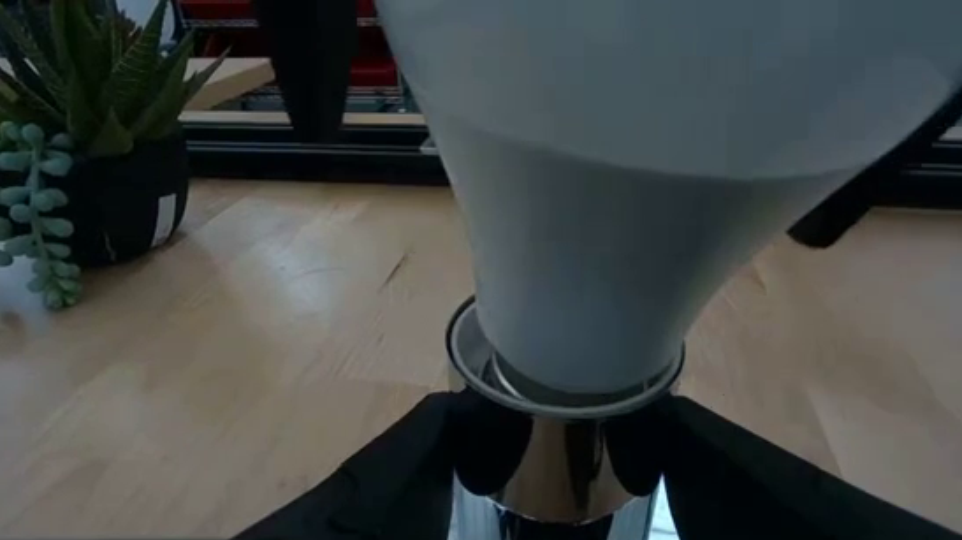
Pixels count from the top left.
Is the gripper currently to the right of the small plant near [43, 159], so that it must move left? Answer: Yes
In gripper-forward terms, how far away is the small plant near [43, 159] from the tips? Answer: 14.9 centimeters
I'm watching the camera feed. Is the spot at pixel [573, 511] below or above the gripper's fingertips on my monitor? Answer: Below
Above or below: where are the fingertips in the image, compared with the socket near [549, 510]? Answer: Above
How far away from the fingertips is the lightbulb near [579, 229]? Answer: 5.7 centimeters
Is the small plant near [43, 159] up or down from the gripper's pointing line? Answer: Up
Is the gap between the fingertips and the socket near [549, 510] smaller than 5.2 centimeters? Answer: Yes
